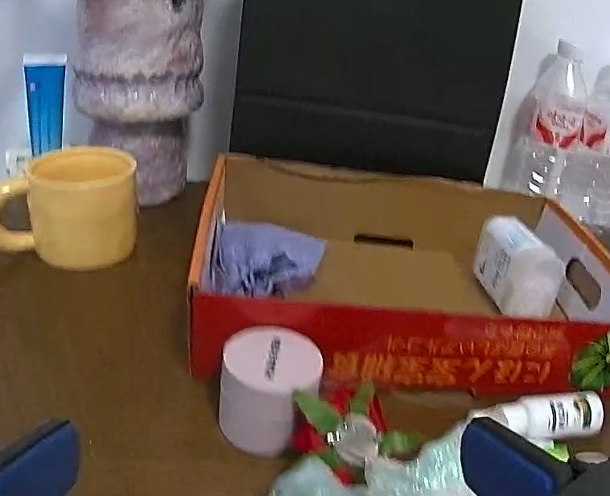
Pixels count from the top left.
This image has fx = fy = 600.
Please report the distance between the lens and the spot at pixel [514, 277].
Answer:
466 millimetres.
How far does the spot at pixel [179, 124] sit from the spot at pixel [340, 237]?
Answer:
195 millimetres.
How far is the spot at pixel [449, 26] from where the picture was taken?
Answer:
513 millimetres.
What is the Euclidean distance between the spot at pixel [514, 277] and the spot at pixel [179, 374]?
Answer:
272 millimetres.
